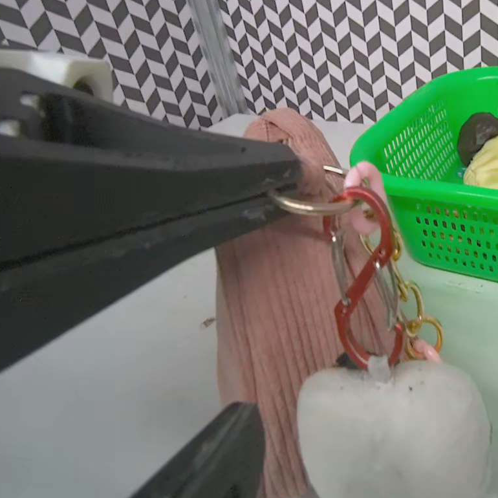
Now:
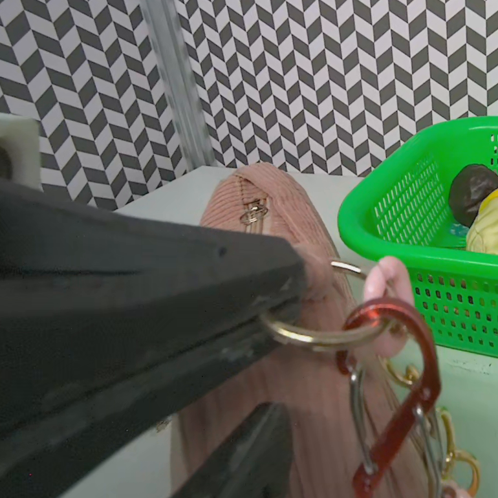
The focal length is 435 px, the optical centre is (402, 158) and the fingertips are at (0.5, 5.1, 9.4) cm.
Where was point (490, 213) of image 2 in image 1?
[484, 154]
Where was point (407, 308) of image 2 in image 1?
[374, 196]
